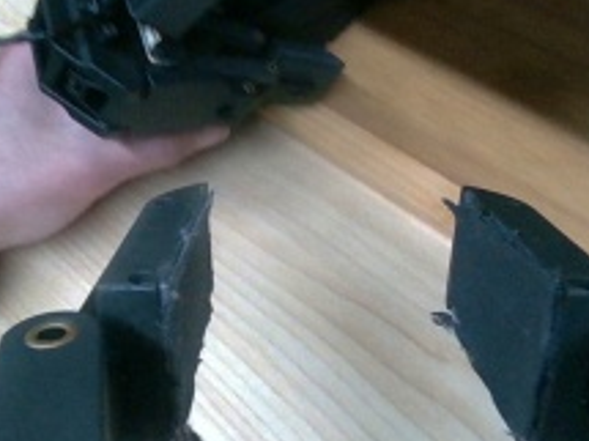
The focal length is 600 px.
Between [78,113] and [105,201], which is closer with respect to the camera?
[78,113]

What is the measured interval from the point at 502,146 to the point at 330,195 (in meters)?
0.085

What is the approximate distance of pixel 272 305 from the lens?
262 millimetres

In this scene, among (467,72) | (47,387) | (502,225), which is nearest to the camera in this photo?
(47,387)

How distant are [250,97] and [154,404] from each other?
0.608ft

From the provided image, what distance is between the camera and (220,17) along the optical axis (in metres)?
0.247

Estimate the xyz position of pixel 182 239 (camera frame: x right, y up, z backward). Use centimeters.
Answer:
(-1.6, -0.3, -8.5)

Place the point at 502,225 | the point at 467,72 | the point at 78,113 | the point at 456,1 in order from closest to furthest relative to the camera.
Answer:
the point at 502,225
the point at 78,113
the point at 467,72
the point at 456,1

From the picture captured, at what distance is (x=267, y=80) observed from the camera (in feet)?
0.837

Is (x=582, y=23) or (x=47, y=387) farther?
(x=582, y=23)

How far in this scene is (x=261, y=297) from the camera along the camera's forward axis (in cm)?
26.4

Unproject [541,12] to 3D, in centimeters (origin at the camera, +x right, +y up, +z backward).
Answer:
(13.3, 11.3, -32.3)

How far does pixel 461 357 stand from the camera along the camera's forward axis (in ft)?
0.806

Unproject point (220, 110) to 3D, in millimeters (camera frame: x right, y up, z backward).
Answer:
(-31, 45, -243)

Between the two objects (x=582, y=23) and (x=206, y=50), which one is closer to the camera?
(x=206, y=50)

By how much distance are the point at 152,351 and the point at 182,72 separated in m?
0.161

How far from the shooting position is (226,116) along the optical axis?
246mm

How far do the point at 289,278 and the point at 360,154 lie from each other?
0.069m

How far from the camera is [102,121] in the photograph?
21.3 cm

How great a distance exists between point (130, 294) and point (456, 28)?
0.970 ft

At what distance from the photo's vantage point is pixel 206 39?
232 mm

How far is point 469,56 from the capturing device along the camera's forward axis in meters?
0.314
